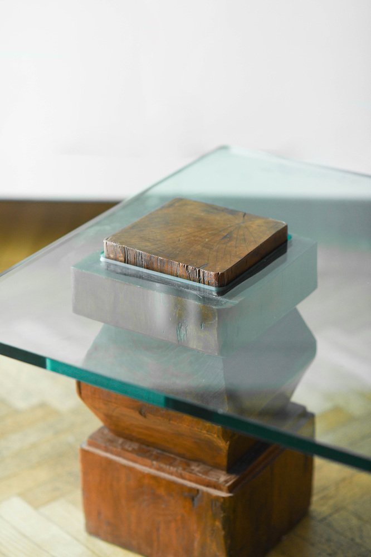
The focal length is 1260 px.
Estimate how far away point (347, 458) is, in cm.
106.3
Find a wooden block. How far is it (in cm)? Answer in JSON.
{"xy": [196, 241], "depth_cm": 131.9}
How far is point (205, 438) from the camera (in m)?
1.33
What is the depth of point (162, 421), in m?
1.35
